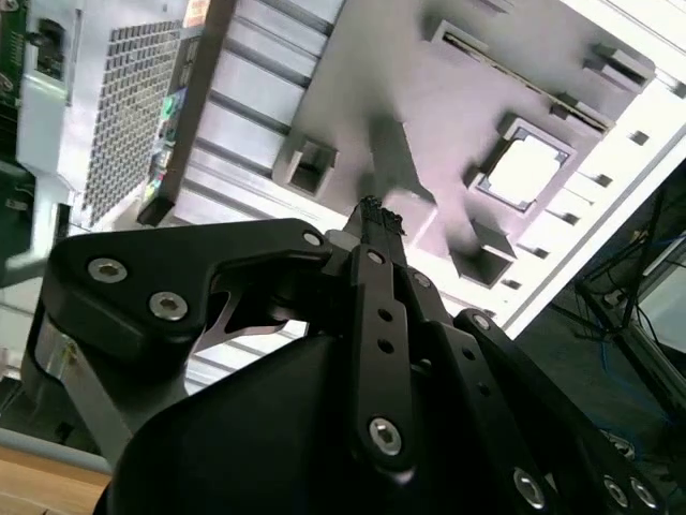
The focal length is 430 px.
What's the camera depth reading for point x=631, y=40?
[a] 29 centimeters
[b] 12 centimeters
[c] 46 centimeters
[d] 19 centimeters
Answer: [a] 29 centimeters
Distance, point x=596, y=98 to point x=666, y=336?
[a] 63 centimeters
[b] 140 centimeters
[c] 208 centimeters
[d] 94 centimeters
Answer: [b] 140 centimeters
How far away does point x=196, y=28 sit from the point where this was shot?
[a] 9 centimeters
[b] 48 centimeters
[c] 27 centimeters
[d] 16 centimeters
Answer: [c] 27 centimeters
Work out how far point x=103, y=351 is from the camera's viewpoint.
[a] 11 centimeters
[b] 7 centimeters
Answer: [b] 7 centimeters
